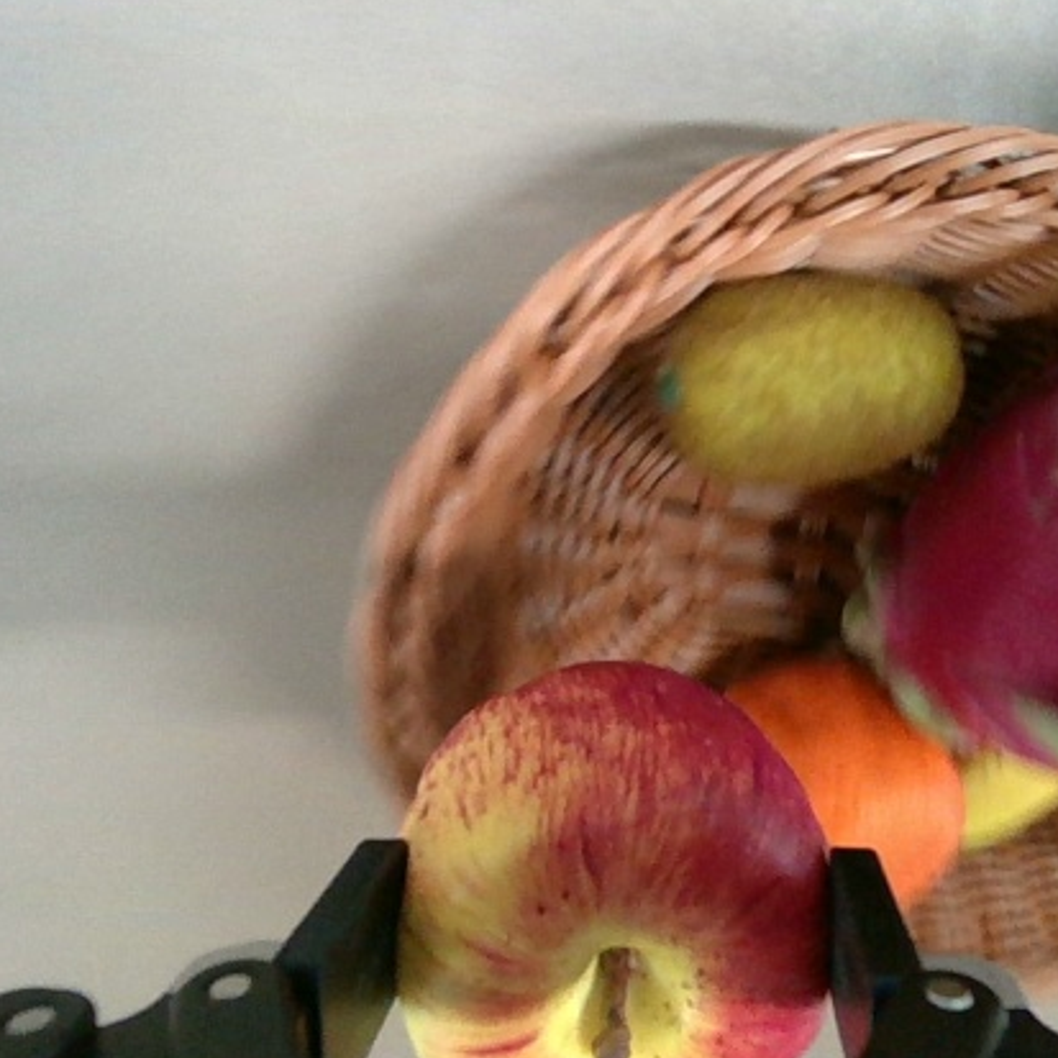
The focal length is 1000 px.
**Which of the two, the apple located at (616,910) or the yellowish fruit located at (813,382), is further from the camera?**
The yellowish fruit

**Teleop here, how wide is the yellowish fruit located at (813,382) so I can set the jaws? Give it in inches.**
1.8in

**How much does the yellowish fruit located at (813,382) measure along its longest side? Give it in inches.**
2.6in

